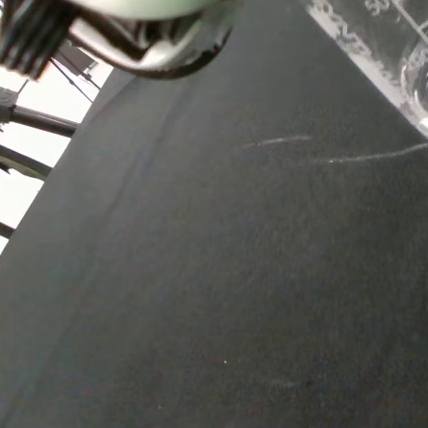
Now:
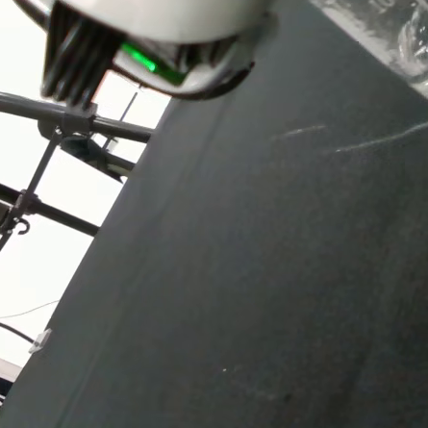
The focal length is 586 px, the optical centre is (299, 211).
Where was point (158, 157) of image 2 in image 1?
[88, 153]
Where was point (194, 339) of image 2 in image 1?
[180, 334]
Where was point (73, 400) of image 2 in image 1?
[19, 399]
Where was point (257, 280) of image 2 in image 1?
[252, 278]
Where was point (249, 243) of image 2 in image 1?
[235, 244]
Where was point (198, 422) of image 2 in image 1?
[201, 411]
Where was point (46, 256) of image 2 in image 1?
out of view
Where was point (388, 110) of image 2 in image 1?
[382, 128]
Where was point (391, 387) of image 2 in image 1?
[423, 369]
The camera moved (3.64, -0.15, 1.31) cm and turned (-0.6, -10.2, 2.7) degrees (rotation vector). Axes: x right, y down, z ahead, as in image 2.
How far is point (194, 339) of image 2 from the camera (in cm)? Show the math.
Match in image 1: (180, 334)
Lens distortion: small
With the camera's turn undone = (180, 334) rotated by (0.6, 10.2, -2.7) degrees = (292, 328)
Shift in x = 292 - 194 = 98 px
Pixels from centre = 292 - 299 = -7 px
Depth = (focal length * move right - pixels from centre * move ahead) / shift = (586 * 3.64 - (-7) * 1.31) / 98 = (2133.04 - (-9.17)) / 98 = 2142.21 / 98 = 21.9 cm
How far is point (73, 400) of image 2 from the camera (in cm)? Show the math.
Match in image 1: (19, 399)
Lens distortion: small
With the camera's turn undone = (19, 399) rotated by (0.6, 10.2, -2.7) degrees = (147, 390)
Shift in x = 147 - 73 = 74 px
Pixels from centre = 147 - 299 = -152 px
Depth = (focal length * move right - pixels from centre * move ahead) / shift = (586 * 3.64 - (-152) * 1.31) / 74 = (2133.04 - (-199.12)) / 74 = 2332.16 / 74 = 31.5 cm
